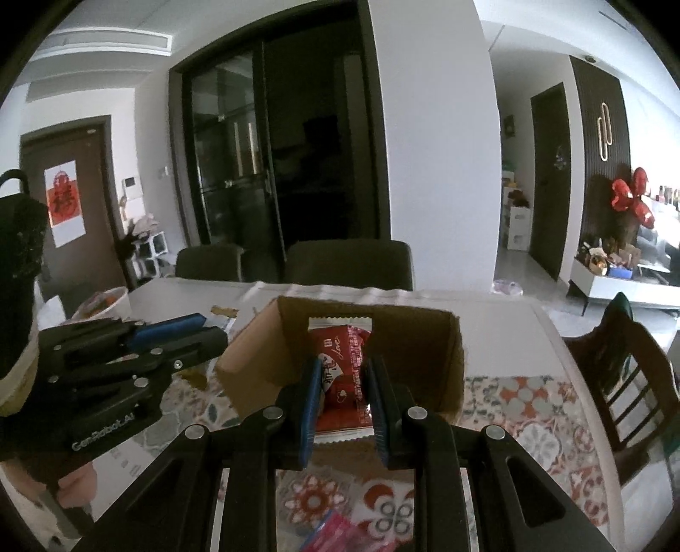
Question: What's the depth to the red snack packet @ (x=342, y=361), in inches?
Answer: around 4.5 inches

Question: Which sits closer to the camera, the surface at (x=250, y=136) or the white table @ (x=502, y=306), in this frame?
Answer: the white table @ (x=502, y=306)

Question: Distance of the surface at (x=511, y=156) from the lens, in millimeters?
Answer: around 2940 millimeters

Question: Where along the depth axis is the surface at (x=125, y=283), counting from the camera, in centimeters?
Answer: around 171.5 centimeters

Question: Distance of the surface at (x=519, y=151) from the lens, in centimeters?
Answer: around 266.5 centimeters

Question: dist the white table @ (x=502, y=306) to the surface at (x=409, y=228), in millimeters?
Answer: around 862 millimeters

